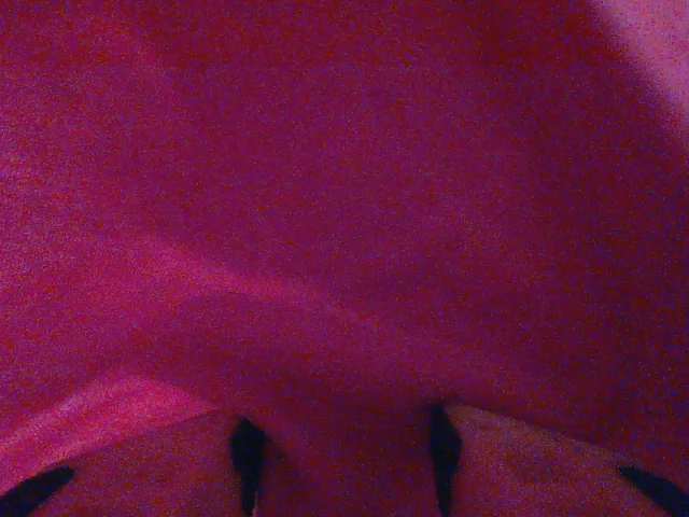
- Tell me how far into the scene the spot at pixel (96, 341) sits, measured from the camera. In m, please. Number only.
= 0.093
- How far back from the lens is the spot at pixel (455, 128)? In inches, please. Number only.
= 3.6
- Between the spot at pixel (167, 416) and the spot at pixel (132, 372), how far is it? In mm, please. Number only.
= 12
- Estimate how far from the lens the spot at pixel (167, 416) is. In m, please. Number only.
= 0.092
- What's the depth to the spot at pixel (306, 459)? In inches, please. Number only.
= 3.8
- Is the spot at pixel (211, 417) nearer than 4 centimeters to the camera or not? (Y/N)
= N
